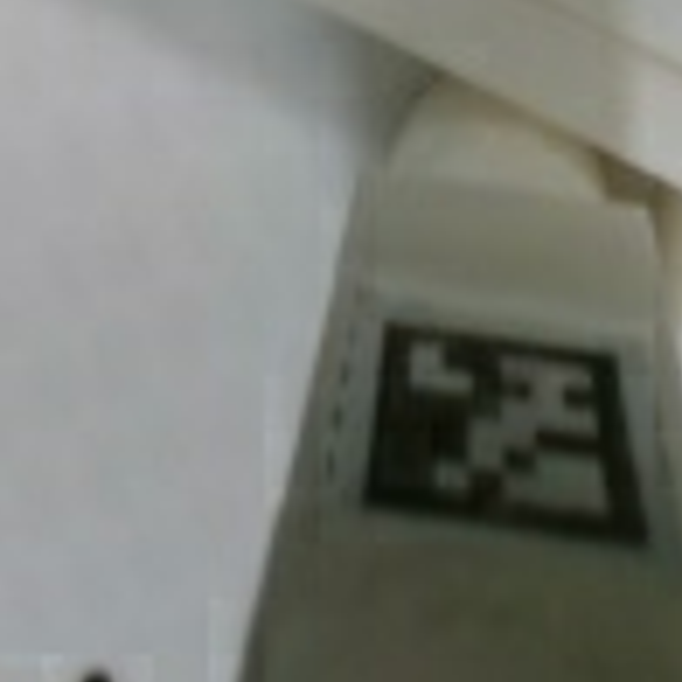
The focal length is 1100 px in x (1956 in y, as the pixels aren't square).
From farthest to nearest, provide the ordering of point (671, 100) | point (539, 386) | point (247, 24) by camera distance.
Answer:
point (247, 24)
point (671, 100)
point (539, 386)

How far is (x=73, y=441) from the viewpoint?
16.2 cm

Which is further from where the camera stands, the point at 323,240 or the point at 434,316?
the point at 323,240

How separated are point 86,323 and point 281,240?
29 millimetres

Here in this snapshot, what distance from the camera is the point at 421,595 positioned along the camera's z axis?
2.56 inches

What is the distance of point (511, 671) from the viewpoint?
0.230 feet

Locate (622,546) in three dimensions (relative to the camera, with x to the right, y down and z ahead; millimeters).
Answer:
(17, 7, 67)

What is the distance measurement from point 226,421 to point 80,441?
0.069ft

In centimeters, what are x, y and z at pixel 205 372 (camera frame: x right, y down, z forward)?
(-1.9, 0.2, 15.7)

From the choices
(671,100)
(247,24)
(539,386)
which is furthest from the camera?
(247,24)

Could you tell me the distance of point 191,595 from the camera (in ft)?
0.537

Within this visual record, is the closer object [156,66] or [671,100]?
[671,100]

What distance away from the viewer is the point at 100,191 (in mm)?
154

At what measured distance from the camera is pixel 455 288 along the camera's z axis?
0.088 m

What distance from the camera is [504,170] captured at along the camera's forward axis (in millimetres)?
123

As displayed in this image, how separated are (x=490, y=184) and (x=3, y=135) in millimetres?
71

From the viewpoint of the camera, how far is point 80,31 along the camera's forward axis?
5.89 inches

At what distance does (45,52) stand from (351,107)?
41 millimetres

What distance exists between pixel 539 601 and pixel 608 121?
59 millimetres

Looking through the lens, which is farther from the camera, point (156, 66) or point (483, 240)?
point (156, 66)

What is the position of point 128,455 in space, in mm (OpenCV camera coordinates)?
(-30, 9, 161)

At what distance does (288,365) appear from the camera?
155mm

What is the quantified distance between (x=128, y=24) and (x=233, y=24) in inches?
0.55
